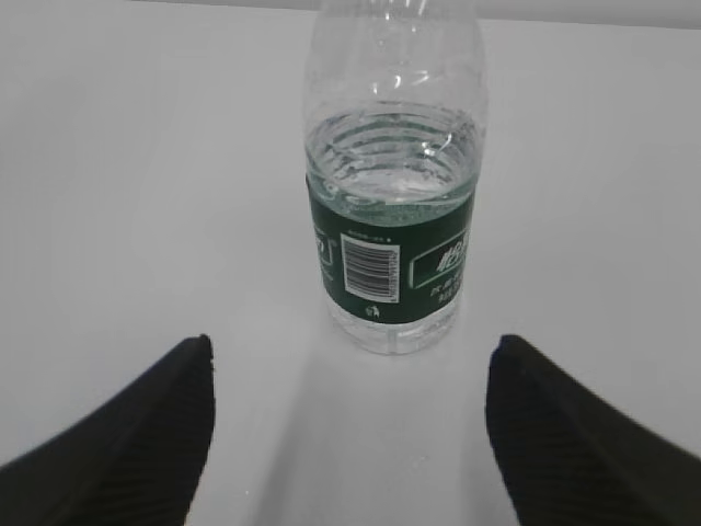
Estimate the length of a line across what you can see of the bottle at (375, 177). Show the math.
True span ≈ 5.7 cm
Endpoints: (306, 177), (478, 177)
Span in the image = 478 - 306 = 172 px
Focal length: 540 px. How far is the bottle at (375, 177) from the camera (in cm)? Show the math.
Depth = focal length × true span / span in the image = 540 × 5.7 / 172 = 17.9 cm
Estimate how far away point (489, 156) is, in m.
0.328
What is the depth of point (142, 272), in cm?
27.0
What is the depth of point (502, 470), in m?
0.113
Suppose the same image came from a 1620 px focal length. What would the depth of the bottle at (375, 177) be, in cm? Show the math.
Depth = focal length × true span / span in the image = 1620 × 5.7 / 172 = 53.7 cm
